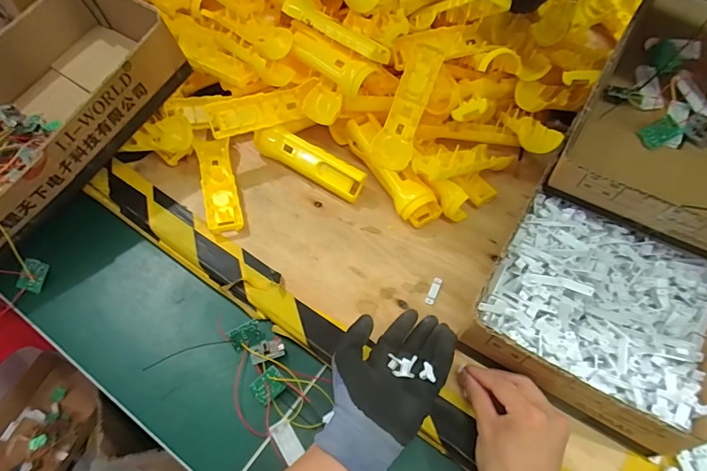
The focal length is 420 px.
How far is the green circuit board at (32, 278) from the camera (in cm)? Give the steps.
Endpoints: (39, 260), (27, 291)
Physical size: about 3.9 cm
Size in the image = sqrt((39 - 27)^2 + (291 - 260)^2) = 33 px
Distance = focal length * physical size / size in the image = 420 * 3.9 / 33 = 49.6 cm
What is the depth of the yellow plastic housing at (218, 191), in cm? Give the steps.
Endpoints: (211, 139), (227, 231)
Physical size: about 12.1 cm
Size in the image = sqrt((227 - 211)^2 + (231 - 139)^2) = 93 px
Distance = focal length * physical size / size in the image = 420 * 12.1 / 93 = 54.6 cm
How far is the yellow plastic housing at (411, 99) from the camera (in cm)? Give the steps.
Endpoints: (427, 44), (385, 168)
Physical size: about 16.6 cm
Size in the image = sqrt((427 - 385)^2 + (168 - 44)^2) = 131 px
Distance = focal length * physical size / size in the image = 420 * 16.6 / 131 = 53.2 cm
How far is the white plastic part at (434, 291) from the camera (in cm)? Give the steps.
Endpoints: (439, 278), (428, 305)
Physical size: about 3.4 cm
Size in the image = sqrt((439 - 428)^2 + (305 - 278)^2) = 29 px
Distance = focal length * physical size / size in the image = 420 * 3.4 / 29 = 49.2 cm
